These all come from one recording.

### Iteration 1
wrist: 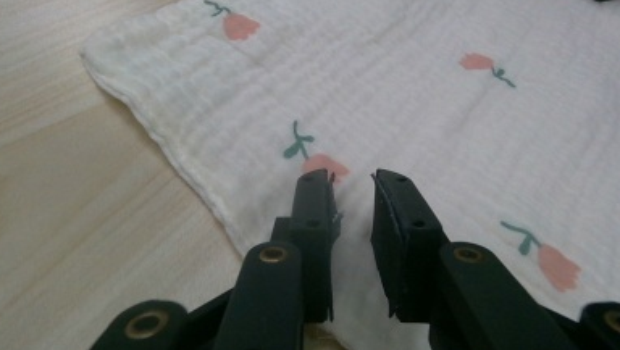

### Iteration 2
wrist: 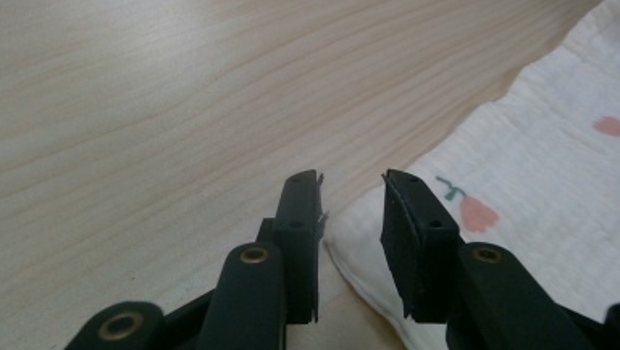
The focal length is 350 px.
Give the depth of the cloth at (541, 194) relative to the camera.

about 6.1 inches

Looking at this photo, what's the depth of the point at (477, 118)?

about 6.8 inches

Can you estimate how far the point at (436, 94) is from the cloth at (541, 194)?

about 2.7 inches

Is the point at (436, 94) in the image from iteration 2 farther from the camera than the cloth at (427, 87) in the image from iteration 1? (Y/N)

Y

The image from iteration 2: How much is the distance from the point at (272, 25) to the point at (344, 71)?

about 1.9 inches

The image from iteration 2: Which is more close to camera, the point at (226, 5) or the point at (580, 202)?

the point at (580, 202)

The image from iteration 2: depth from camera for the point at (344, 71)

about 7.0 inches

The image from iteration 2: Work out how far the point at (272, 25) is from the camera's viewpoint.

about 7.3 inches

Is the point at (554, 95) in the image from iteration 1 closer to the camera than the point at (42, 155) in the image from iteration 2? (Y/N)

N

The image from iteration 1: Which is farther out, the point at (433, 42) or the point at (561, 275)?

the point at (433, 42)

